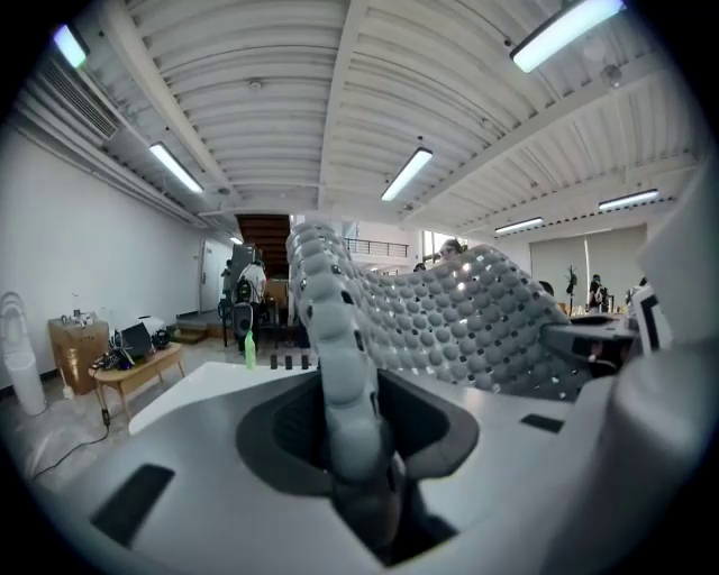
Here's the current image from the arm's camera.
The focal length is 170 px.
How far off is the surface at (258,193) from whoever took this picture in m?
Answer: Approx. 2.74 meters.
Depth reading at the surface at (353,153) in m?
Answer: Approx. 1.87 meters.
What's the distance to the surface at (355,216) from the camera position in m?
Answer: Approx. 3.50 meters.
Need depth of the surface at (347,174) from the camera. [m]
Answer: Approx. 2.33 meters.
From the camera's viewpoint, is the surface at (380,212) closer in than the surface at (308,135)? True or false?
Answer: False.
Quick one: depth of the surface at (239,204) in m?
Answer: Approx. 2.79 meters.
